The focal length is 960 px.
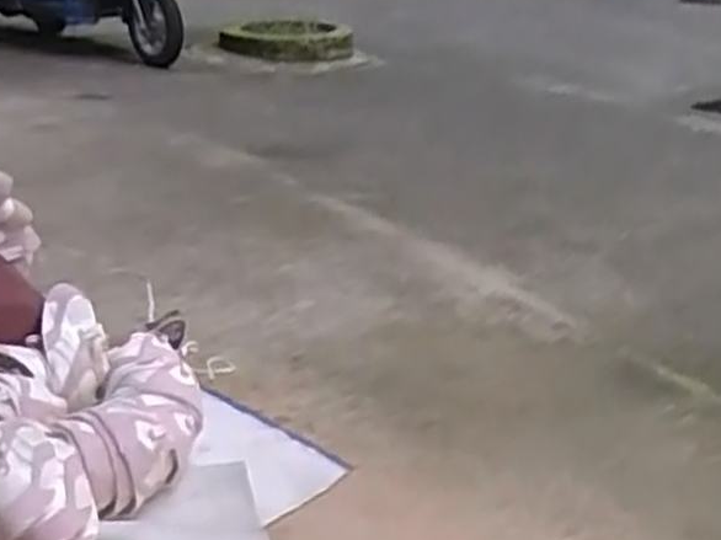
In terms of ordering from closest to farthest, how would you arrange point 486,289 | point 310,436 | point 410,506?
point 410,506
point 310,436
point 486,289

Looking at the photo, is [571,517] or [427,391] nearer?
[571,517]

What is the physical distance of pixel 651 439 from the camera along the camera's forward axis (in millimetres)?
1698

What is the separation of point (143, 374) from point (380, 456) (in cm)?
41.8

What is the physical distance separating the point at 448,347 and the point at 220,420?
55.1 centimetres

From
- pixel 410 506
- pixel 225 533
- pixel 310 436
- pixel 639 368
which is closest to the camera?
pixel 225 533

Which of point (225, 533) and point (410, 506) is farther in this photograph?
point (410, 506)

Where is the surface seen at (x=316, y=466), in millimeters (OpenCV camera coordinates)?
(-71, 320, 1544)

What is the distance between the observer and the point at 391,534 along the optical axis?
4.491 ft

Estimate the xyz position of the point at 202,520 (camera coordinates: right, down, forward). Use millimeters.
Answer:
(-220, 350, 1320)

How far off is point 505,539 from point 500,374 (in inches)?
22.25

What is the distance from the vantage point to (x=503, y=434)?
1662 mm

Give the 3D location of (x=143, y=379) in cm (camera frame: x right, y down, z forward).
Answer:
(-33.0, 16.7, 145.3)

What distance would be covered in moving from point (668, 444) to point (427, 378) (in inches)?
17.94

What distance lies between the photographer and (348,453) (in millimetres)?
1610

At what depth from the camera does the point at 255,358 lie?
184.6 cm

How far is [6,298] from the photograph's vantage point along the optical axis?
56.68 inches

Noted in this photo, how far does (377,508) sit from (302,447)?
0.213m

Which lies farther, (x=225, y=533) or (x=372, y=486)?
(x=372, y=486)

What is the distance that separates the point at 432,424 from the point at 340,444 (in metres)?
0.170

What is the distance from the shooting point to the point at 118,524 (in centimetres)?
130.7

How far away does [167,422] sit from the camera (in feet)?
4.538

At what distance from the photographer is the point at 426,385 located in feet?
5.888
